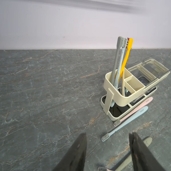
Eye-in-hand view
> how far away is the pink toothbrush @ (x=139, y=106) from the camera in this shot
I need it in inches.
~11.4 inches
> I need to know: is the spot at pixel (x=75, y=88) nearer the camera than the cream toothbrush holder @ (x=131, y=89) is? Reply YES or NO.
NO
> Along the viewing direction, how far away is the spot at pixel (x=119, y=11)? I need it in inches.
~17.2 inches
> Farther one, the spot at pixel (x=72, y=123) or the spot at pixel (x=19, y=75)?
the spot at pixel (x=19, y=75)
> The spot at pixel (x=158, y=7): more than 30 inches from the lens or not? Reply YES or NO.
NO
